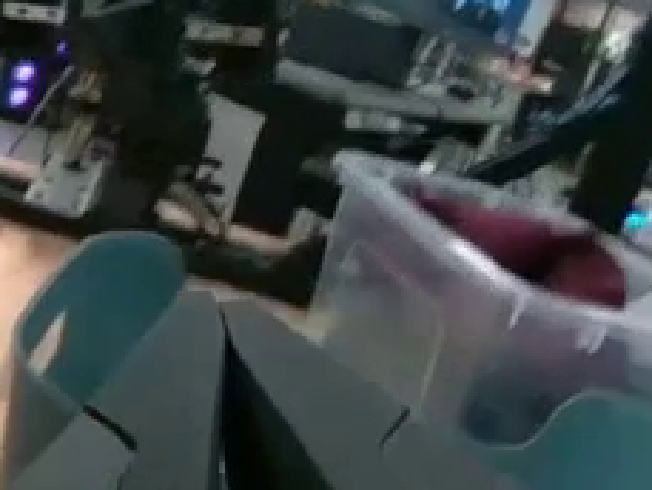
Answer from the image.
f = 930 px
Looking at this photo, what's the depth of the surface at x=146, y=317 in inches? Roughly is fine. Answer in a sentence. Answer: In this image, the depth of the surface at x=146, y=317 is roughly 16 in.
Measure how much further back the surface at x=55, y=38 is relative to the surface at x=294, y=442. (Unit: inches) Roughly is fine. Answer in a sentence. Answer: Measured from the camera, the surface at x=55, y=38 sits behind the surface at x=294, y=442 by 21 in.
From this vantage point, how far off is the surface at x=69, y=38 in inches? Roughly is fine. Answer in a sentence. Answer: The photo places the surface at x=69, y=38 at a depth of 23 in.
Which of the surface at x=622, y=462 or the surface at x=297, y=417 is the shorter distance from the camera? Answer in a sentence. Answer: Comparing the surface at x=622, y=462 and the surface at x=297, y=417, the smaller distance from the camera belongs to the surface at x=297, y=417.
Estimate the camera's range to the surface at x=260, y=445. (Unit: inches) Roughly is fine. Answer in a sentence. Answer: From the viewpoint of this photo, the surface at x=260, y=445 is 3 in away.
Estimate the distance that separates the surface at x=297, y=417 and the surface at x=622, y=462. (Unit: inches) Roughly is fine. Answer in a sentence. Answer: Going straight from the surface at x=297, y=417 to the surface at x=622, y=462 covers 16 in.
